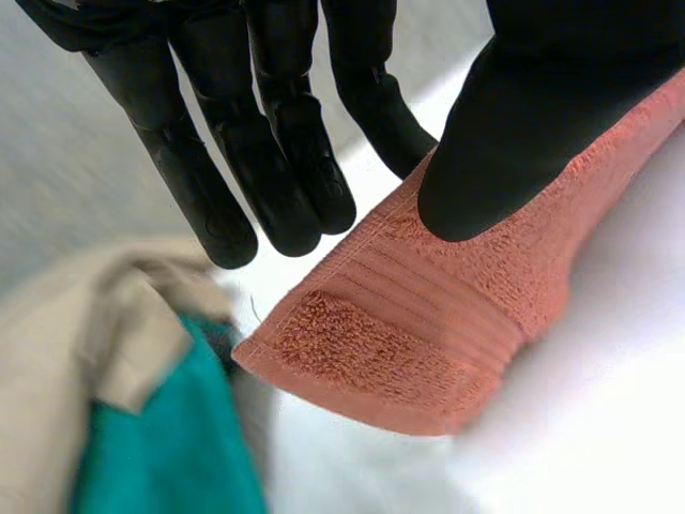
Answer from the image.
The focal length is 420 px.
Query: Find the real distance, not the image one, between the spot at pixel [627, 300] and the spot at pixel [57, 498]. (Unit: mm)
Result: 385 mm
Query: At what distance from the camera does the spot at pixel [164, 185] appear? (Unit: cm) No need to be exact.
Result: 66 cm
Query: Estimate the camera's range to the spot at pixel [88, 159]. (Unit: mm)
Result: 592 mm
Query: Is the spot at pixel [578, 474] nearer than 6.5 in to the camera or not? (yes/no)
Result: No
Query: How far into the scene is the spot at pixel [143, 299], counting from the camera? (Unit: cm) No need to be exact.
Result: 32 cm
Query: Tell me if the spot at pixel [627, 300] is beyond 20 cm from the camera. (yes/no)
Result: Yes
